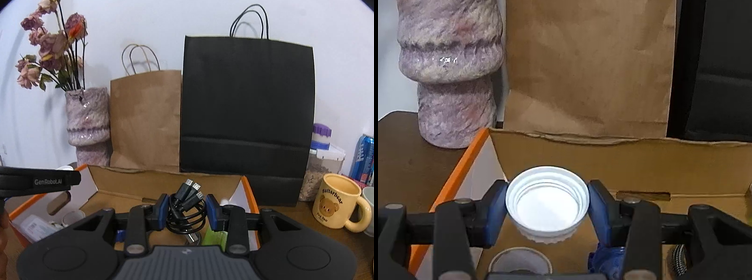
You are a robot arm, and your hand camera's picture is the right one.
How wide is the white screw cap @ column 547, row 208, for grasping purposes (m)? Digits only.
0.034
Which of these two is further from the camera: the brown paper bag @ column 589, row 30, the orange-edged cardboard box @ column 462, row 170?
brown paper bag
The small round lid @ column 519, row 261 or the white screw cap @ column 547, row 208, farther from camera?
small round lid
